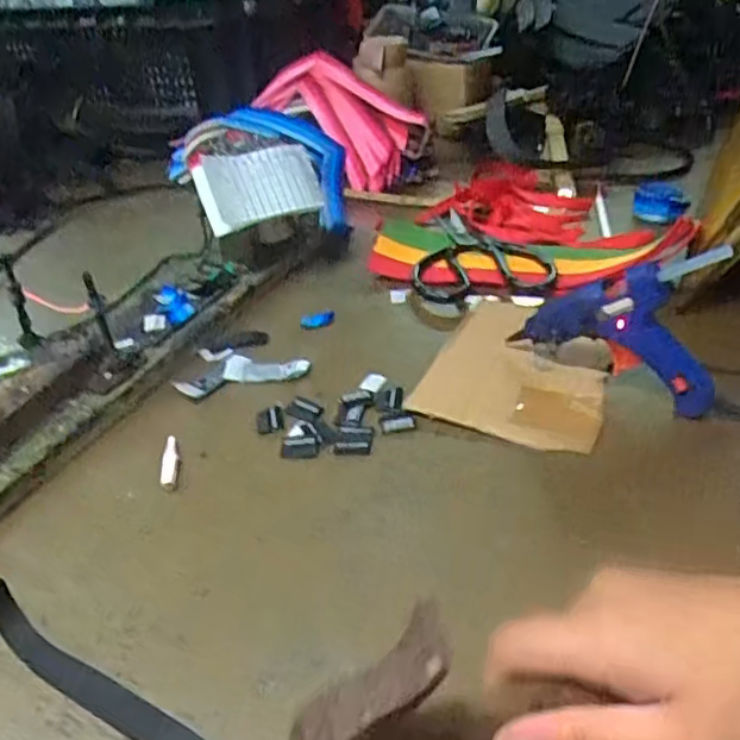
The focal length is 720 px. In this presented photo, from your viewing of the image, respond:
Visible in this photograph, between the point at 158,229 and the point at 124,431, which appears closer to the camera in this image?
the point at 124,431

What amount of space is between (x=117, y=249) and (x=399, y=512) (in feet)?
1.814

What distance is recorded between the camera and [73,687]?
13.46 inches

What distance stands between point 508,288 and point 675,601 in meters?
0.430

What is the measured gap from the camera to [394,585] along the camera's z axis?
0.386 meters

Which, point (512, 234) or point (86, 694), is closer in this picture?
point (86, 694)

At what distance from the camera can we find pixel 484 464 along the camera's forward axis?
0.459 meters

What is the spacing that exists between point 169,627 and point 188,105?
0.893m

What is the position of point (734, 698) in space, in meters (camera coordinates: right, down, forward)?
(0.111, 0.100, 0.218)

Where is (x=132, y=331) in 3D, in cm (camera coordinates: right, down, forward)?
(-19.3, -3.1, 58.4)

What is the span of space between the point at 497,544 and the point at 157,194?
66.6cm

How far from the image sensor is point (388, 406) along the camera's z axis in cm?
51.3

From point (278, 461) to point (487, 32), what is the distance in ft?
2.669

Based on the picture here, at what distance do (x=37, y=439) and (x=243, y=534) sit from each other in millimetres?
158

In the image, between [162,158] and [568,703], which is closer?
[568,703]

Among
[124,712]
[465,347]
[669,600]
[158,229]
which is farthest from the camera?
[158,229]

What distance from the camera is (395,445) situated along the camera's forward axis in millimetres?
478

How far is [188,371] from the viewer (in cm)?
54.9

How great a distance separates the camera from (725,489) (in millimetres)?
440

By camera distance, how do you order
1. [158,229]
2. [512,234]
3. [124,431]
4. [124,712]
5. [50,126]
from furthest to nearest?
[50,126]
[158,229]
[512,234]
[124,431]
[124,712]

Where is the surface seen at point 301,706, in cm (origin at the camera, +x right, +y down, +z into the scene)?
(-3.2, 15.5, 33.1)

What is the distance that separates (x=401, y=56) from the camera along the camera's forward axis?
97.7 cm

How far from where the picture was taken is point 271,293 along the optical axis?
0.634 m
